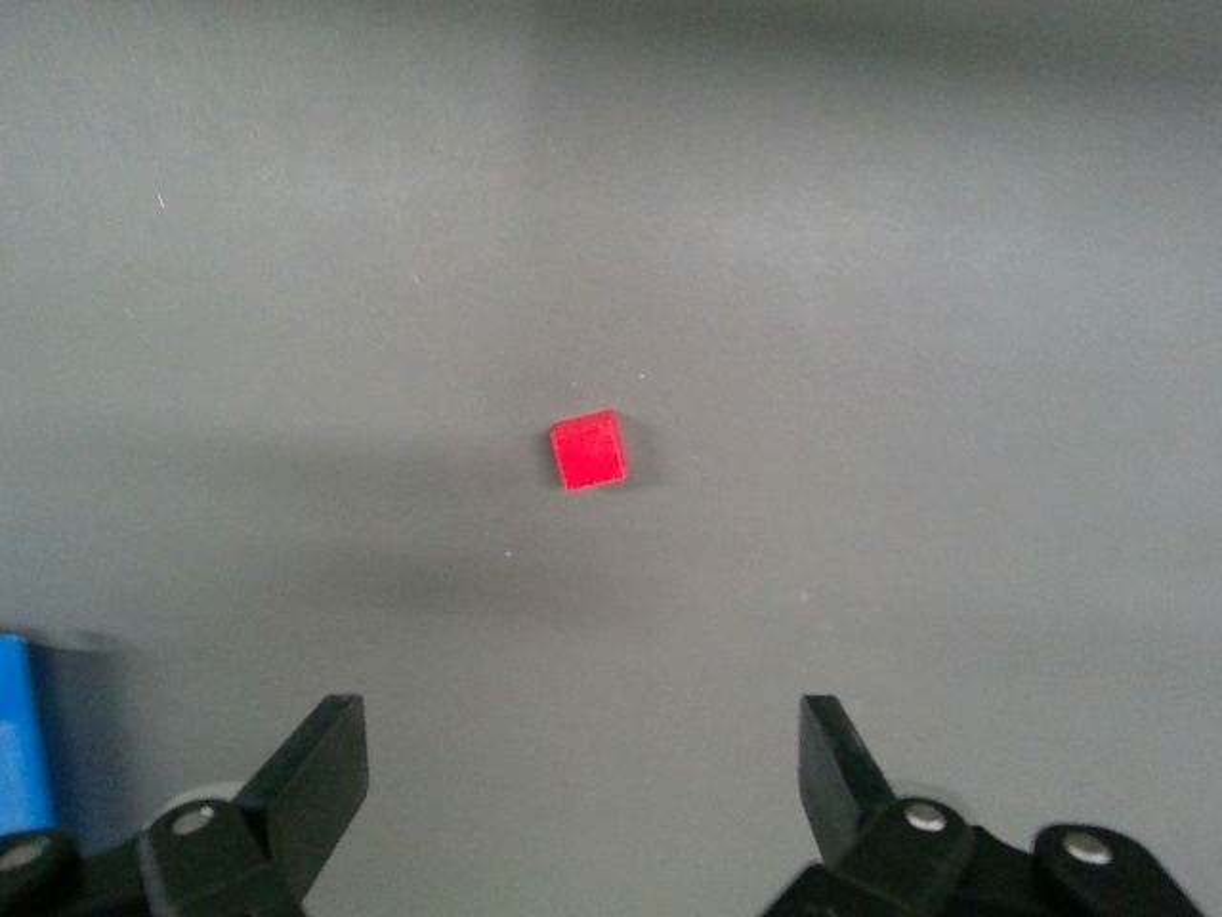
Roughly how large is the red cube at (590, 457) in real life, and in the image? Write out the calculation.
Physical span ≈ 4.2 cm
Opposite edges: (582, 417), (597, 486)
Apparent span = √((597 − 582)² + (486 − 417)²) = 71 px
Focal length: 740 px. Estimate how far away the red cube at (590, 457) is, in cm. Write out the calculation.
Distance = focal length × physical span ÷ apparent span = 740 × 4.2 ÷ 71 = 43.8 cm
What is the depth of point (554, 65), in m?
0.408
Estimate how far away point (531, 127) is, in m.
0.415
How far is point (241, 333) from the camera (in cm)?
44.6
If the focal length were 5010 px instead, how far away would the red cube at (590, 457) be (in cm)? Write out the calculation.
Distance = focal length × physical span ÷ apparent span = 5010 × 4.2 ÷ 71 = 296.4 cm
